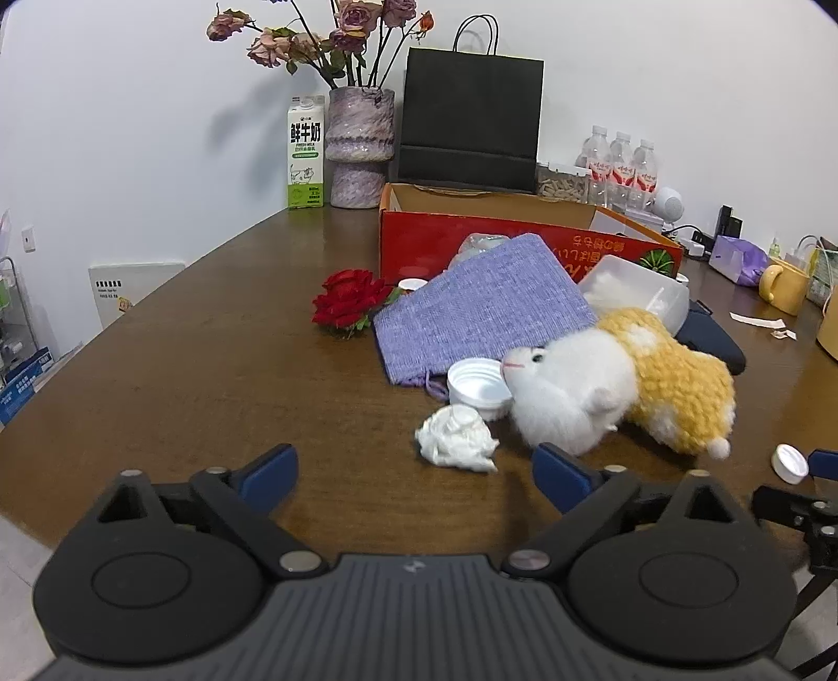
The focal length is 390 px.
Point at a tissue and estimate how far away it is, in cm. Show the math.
Position in the image: (455, 436)
Edge pixels: (417, 430), (499, 443)
Apparent size = sqrt((499 - 417)**2 + (443 - 430)**2) = 83 px
Actual size ~ 3.9 cm
Depth = focal length * actual size / apparent size = 390 * 3.9 / 83 = 18.3 cm
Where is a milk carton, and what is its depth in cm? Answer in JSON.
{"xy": [307, 114], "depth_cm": 62.9}
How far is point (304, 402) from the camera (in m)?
0.216
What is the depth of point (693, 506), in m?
0.075
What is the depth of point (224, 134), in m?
0.729
